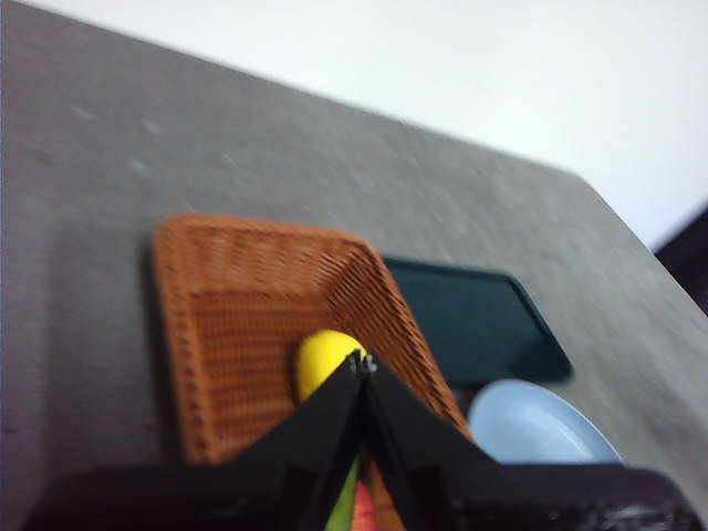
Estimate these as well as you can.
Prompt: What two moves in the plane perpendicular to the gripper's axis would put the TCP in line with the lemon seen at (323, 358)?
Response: Left by 27 mm / down by 109 mm.

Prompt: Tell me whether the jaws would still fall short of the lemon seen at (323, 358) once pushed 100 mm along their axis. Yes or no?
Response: Yes.

